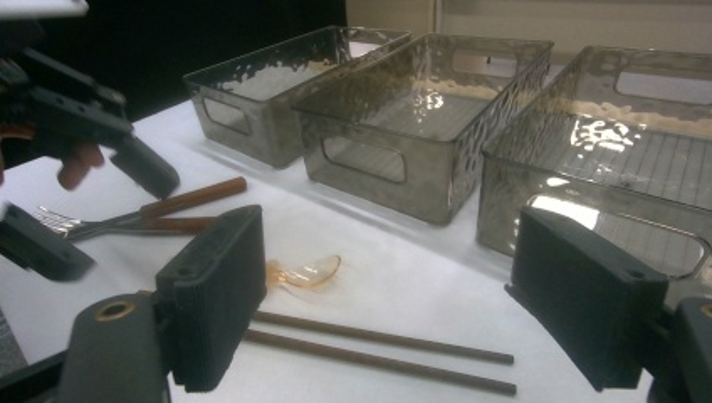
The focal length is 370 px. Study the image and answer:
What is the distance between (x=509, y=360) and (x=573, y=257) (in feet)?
0.507

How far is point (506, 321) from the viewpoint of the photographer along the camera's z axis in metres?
0.218

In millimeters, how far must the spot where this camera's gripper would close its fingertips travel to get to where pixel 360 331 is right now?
131

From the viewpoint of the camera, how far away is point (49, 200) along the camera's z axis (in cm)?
37.7

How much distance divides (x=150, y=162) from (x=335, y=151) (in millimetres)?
156

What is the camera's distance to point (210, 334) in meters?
0.069

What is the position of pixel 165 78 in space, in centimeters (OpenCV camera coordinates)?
(-56.9, -37.0, 108.7)

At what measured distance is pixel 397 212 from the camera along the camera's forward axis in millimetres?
310

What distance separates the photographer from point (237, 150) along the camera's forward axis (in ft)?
1.378

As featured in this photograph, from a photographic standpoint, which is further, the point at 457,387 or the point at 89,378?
the point at 457,387

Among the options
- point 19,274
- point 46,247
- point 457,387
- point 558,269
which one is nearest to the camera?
point 558,269

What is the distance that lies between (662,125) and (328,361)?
0.402 m

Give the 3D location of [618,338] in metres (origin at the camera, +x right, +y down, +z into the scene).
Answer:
(0.045, 0.023, 0.062)

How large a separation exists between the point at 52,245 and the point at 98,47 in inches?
39.71

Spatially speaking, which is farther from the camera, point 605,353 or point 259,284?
point 259,284

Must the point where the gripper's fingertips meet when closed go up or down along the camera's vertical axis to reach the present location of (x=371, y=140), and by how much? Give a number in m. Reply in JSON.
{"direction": "up", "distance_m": 0.054}

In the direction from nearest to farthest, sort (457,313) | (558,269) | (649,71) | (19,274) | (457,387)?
(558,269)
(457,387)
(457,313)
(19,274)
(649,71)

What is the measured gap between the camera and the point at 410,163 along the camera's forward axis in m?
0.270

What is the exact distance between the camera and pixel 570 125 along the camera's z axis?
1.300 ft

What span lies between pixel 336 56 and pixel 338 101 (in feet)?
0.827

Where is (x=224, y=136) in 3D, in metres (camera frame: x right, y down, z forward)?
(-0.153, -0.075, 0.424)

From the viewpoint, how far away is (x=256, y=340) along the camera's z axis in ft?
0.734

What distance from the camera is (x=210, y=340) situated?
0.226 ft

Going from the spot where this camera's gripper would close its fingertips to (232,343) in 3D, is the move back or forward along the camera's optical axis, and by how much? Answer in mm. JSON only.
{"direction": "back", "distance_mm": 34}

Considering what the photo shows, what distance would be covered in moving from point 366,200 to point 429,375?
0.534ft

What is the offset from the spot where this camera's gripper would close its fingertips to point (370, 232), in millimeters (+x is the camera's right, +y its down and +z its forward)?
(3, 18, 181)

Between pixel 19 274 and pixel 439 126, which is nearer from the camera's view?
pixel 19 274
